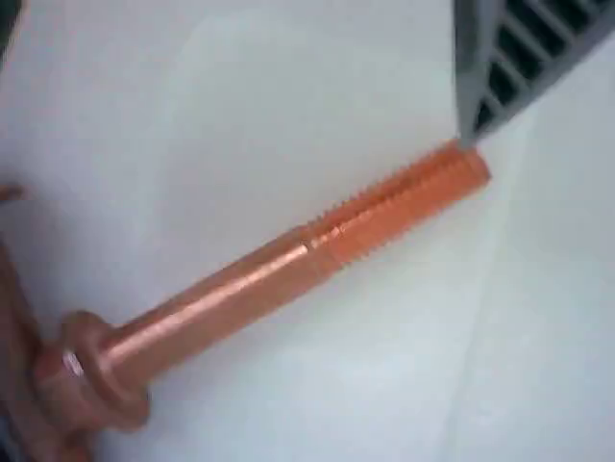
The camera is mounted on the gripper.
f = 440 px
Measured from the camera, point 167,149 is 16 cm away.
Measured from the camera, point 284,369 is 15 cm away.
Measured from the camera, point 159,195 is 16 cm away.
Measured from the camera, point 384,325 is 16 cm away.
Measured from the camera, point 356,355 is 16 cm away.
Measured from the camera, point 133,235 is 15 cm away.
